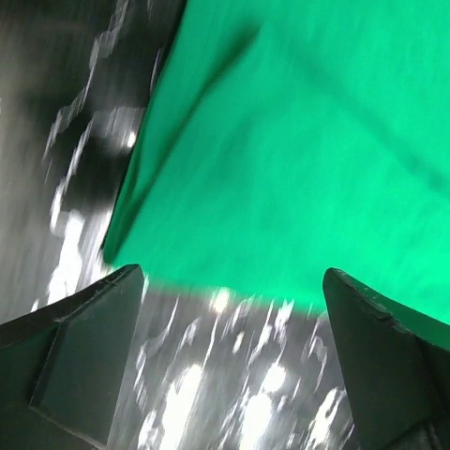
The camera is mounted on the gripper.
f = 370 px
Operator: Along the approach axis, how far is the green cloth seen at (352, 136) ahead of the jaws (millimetres)?
Robot: 103 millimeters
Operator: left or right to line up w/ the green cloth?
Robot: right
